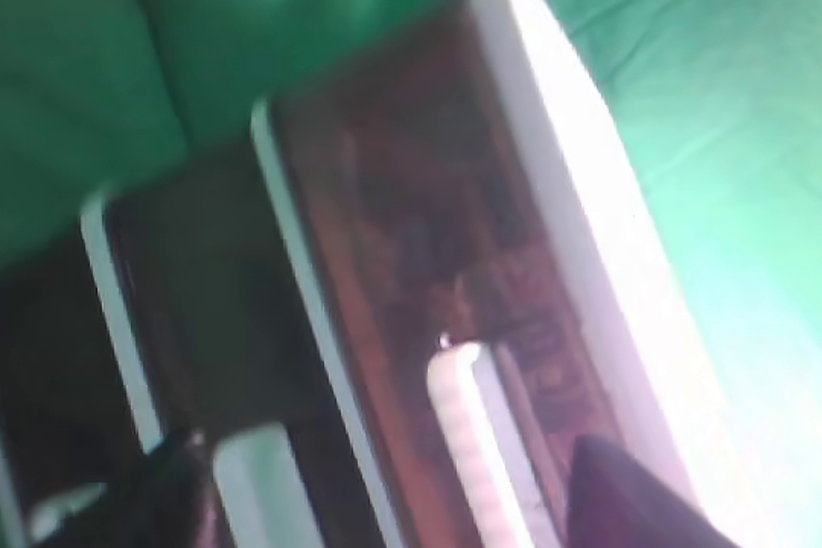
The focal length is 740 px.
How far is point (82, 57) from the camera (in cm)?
50.1
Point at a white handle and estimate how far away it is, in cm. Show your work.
Position in the image: (490, 501)
Endpoints: (473, 515), (540, 491)
Size in the image = sqrt((540 - 473)**2 + (515 - 491)**2) = 71 px
Actual size ~ 2.2 cm
Depth = focal length * actual size / size in the image = 740 * 2.2 / 71 = 22.9 cm
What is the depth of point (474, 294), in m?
0.241
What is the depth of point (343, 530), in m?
0.259
